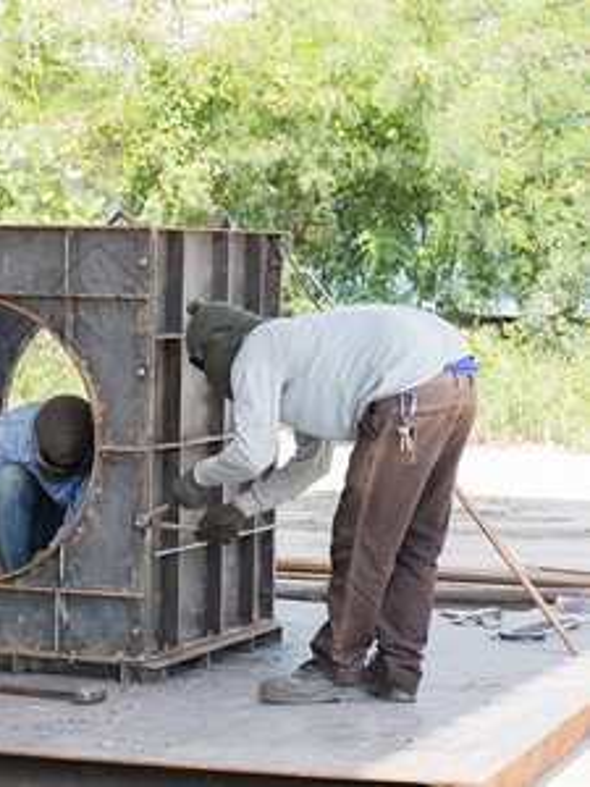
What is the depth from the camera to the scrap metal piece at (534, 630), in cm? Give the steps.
Opposite edges: (497, 633), (580, 627)
Actual span across the view ≈ 37.9 cm
Apparent span = √((580 - 497)² + (633 - 627)²) = 83 px
Focal length ≈ 3120 px
Distance from the camera = focal length · actual span / apparent span = 3120 · 37.9 / 83 = 1424.7 cm
